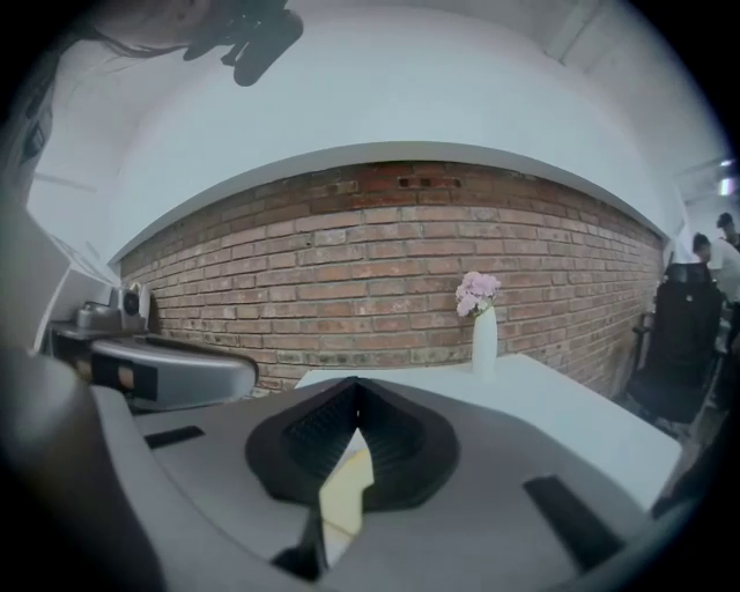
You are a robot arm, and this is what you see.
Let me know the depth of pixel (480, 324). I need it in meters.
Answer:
~0.437 m.
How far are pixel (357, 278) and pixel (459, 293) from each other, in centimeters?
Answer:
~31.4 cm.
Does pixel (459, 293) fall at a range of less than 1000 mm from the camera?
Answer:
Yes.
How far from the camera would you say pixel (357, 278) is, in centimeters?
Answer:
~54.5 cm.
